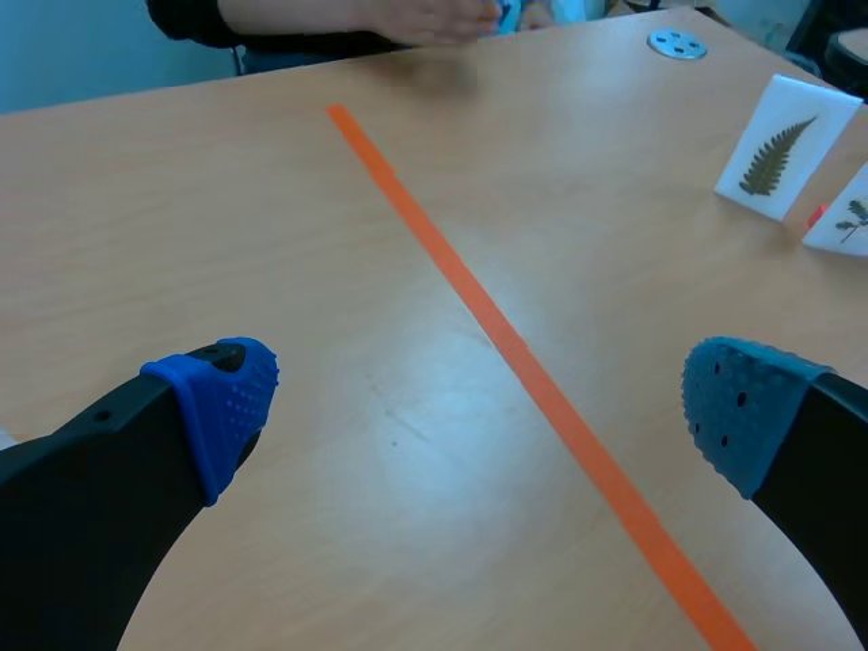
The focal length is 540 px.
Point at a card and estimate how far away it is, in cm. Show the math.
Location: (800, 118)
Opposite edges: (749, 126), (821, 162)
Apparent size = √((821 - 749)² + (162 - 126)²) = 80 px
True size ≈ 6.3 cm
Distance = focal length × true size / apparent size = 540 × 6.3 / 80 = 42.5 cm
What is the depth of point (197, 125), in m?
0.488
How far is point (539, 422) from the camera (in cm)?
32.7
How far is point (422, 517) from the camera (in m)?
0.285
